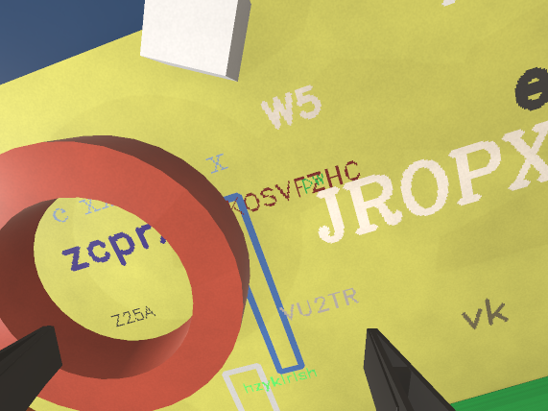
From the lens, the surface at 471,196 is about 5 inches away.
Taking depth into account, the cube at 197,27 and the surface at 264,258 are 4 inches apart.
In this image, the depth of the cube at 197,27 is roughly 4 inches.
